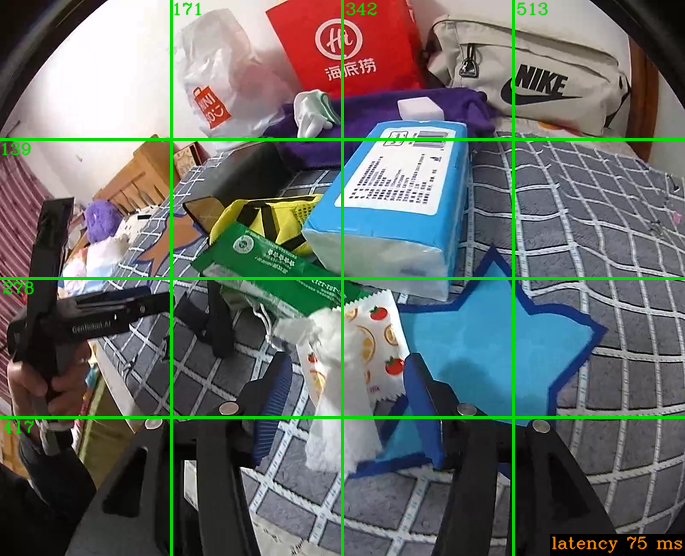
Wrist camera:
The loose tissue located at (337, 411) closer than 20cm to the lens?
Yes
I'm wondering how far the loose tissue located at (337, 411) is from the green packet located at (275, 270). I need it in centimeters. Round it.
11cm
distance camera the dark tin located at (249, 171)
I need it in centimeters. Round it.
25cm
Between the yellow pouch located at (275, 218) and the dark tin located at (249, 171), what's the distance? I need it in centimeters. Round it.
9cm
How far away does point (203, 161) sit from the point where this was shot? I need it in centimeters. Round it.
79cm
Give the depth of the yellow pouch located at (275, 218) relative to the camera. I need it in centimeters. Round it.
22cm
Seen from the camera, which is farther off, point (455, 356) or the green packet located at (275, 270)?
The green packet located at (275, 270)
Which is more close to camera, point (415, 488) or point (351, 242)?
Point (415, 488)
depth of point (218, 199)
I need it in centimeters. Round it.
23cm
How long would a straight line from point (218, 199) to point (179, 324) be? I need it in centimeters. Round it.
13cm
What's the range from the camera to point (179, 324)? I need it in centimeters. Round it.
23cm
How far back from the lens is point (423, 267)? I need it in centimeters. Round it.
14cm
